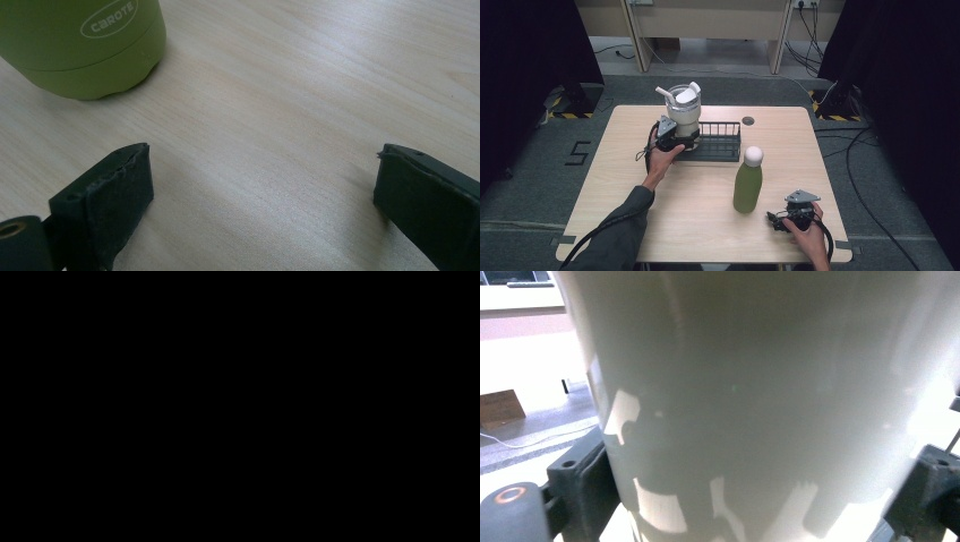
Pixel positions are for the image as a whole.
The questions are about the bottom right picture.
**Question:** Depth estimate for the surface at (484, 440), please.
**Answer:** 169 cm.

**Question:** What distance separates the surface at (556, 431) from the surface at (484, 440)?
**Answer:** 43 cm.

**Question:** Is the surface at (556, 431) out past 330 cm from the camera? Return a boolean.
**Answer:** False

